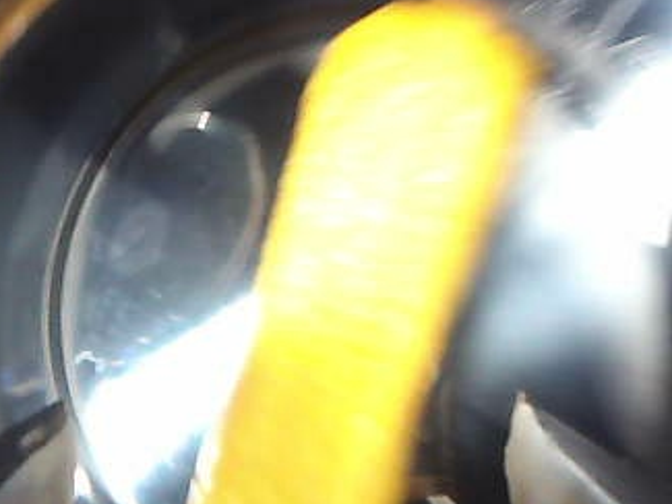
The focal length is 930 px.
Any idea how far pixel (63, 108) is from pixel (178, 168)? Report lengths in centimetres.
2.7 centimetres
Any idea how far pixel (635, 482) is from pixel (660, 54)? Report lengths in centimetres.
9.7 centimetres
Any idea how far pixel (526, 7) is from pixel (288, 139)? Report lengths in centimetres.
5.4 centimetres
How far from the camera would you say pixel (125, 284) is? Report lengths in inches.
7.8 inches
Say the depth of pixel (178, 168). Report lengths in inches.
7.8 inches
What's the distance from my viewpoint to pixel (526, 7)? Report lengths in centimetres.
18.2 centimetres
